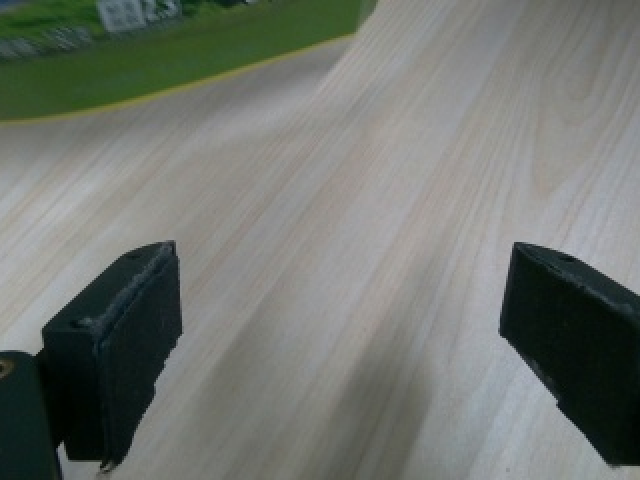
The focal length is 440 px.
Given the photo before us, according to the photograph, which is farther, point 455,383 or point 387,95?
point 387,95

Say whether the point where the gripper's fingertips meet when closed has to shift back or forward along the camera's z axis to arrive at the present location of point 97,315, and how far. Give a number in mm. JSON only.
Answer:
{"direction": "back", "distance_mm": 51}

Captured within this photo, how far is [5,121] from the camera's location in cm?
13.2

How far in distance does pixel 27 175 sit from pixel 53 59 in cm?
4.9

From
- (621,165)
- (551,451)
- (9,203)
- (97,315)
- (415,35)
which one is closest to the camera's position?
(97,315)

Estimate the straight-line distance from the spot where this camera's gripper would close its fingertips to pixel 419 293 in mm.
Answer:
37

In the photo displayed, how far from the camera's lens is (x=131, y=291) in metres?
0.071

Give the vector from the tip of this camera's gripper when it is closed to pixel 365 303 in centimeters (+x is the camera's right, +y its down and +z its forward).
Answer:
(0.8, 1.2, 2.2)

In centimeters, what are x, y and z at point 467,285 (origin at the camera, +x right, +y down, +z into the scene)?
(4.7, 1.4, 14.0)

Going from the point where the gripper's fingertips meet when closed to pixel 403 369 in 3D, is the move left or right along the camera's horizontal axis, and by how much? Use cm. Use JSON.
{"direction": "right", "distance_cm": 1.9}

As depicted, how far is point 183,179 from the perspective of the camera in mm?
150

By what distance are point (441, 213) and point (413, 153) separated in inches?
1.03

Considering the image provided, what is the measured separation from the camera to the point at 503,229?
150 millimetres

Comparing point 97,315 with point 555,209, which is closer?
point 97,315

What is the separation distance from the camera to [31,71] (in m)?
0.119

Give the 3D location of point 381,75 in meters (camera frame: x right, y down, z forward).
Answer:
(0.025, -0.067, 0.178)

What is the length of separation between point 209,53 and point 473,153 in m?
0.100

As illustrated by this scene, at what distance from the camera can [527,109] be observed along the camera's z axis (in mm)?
175

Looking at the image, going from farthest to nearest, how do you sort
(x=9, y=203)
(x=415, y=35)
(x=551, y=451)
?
(x=415, y=35) > (x=9, y=203) > (x=551, y=451)

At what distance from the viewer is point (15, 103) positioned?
0.126 m

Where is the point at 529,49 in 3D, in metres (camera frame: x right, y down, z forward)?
(0.090, -0.083, 0.190)

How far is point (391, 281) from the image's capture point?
13.9 cm

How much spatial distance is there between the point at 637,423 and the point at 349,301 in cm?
8.0

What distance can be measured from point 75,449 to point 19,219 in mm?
105

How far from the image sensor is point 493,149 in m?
0.165

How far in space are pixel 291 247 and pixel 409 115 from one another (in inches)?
2.86

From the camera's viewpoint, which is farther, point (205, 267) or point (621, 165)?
point (621, 165)
